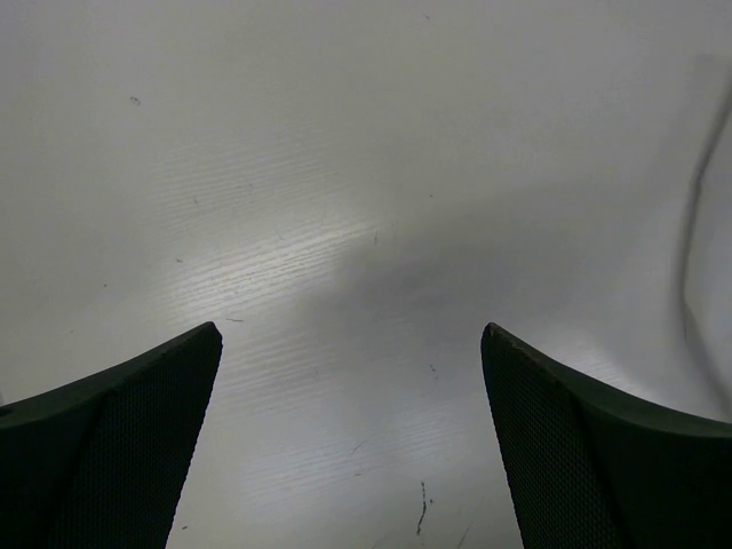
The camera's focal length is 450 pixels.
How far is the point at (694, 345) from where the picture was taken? About 33.3 centimeters.
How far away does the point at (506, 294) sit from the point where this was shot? It's about 32.6 centimeters away.
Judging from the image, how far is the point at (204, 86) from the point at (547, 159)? My estimate is 25.0 centimeters.
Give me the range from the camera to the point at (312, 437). The depth is 32.5 centimeters.
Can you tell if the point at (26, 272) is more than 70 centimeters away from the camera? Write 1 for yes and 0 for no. 0
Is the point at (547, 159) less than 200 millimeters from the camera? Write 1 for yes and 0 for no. 0
